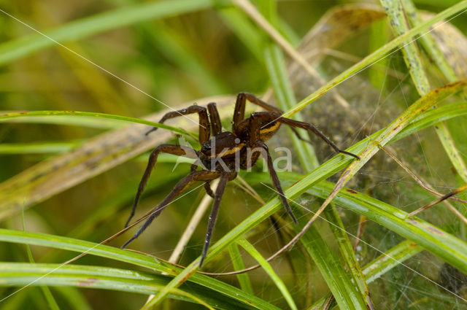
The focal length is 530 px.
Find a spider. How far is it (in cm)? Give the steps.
Position in the image: (225, 154)
Edges: (126, 222), (308, 123)
Apparent size = sqrt((308 - 126)^2 + (222 - 123)^2) = 207 px
True size ≈ 4.4 cm
Depth = focal length * true size / apparent size = 530 * 4.4 / 207 = 11.3 cm
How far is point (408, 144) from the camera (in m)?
0.11
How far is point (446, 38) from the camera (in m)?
0.13
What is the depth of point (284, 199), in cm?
9.2
